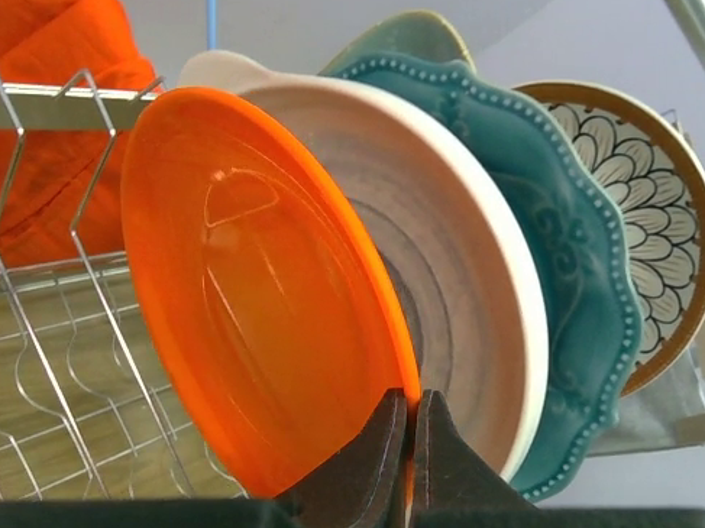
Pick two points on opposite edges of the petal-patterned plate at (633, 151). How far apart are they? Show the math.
True size ≈ 15.9 cm
Edge pixels: (595, 86), (685, 346)
Size in pixels = √((685 - 595)² + (346 - 86)²) = 275 px
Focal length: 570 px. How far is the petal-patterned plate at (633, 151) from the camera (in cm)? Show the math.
Depth = focal length × true size / size in pixels = 570 × 15.9 / 275 = 33.0 cm
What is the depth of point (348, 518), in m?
0.070
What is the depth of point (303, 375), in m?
0.180
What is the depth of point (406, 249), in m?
0.201
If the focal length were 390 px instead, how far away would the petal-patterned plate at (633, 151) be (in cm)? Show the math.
Depth = focal length × true size / size in pixels = 390 × 15.9 / 275 = 22.5 cm
